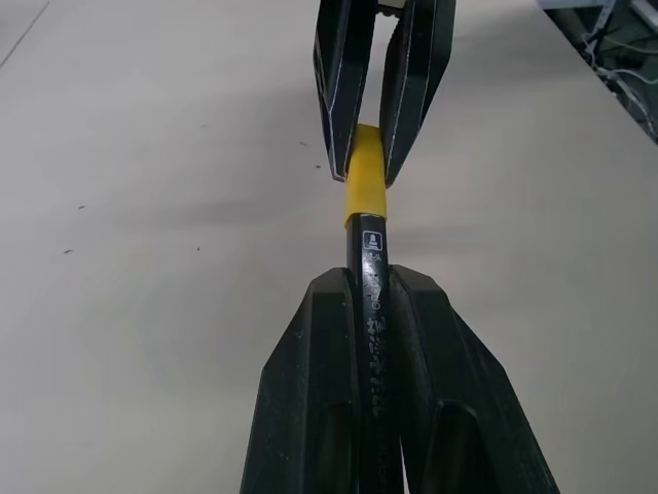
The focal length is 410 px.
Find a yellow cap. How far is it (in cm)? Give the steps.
Location: (366, 180)
Endpoints: (348, 175), (384, 175)
Size in pixels = 384 − 348 = 36 px
Physical size ≈ 1.0 cm
Distance from the camera = focal length × physical size ÷ size in pixels = 410 × 1.0 ÷ 36 = 11.4 cm
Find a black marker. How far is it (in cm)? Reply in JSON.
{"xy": [372, 309], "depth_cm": 8.6}
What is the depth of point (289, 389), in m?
0.062
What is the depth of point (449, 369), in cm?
6.2
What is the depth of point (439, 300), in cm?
7.4
